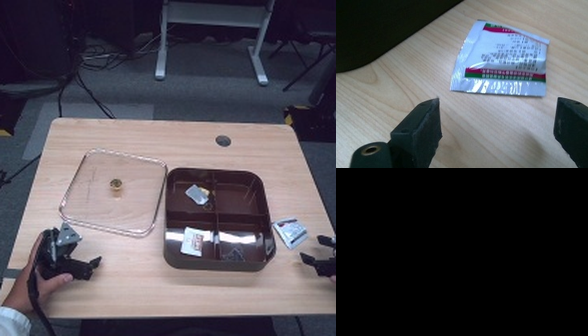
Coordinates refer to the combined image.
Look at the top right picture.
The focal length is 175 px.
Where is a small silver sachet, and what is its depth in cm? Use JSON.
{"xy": [502, 60], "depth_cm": 12.7}
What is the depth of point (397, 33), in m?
0.140
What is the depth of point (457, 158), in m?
0.111
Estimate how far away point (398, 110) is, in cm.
12.3
